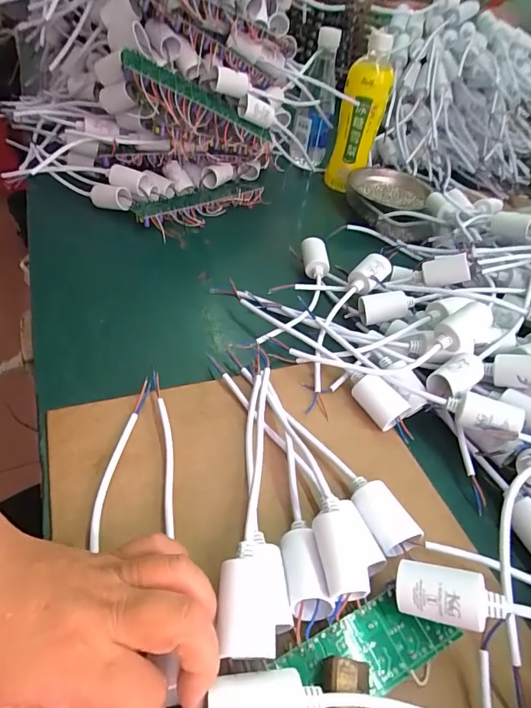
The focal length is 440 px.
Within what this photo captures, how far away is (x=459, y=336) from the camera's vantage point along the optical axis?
36.9 cm

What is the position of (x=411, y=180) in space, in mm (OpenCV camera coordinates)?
(215, -256, 649)

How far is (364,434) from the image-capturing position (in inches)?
14.12

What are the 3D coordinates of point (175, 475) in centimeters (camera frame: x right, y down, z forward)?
(-6.2, 8.3, 30.2)

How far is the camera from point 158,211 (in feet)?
1.854

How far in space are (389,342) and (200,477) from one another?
20.3cm

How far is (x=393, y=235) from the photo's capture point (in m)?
0.596

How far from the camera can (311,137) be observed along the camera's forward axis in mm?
734

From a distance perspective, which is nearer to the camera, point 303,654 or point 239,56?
point 303,654

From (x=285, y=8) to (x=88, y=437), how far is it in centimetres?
62.3

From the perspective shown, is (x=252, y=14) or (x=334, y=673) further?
(x=252, y=14)

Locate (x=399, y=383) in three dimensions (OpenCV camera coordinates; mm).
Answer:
(109, 24, 362)

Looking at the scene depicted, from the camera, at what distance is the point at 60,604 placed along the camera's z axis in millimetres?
191

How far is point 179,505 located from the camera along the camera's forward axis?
0.296 metres

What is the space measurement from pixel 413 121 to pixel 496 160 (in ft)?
0.485

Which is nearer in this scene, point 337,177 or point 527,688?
point 527,688

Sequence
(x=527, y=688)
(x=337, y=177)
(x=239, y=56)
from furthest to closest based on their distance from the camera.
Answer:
(x=337, y=177) > (x=239, y=56) > (x=527, y=688)

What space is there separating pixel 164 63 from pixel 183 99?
0.049 metres

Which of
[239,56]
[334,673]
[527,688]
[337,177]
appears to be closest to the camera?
[334,673]

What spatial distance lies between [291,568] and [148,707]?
9.9 centimetres

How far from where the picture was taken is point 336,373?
39.4 cm

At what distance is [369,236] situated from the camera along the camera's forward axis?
1.927 ft

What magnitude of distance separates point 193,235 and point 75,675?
47.3cm
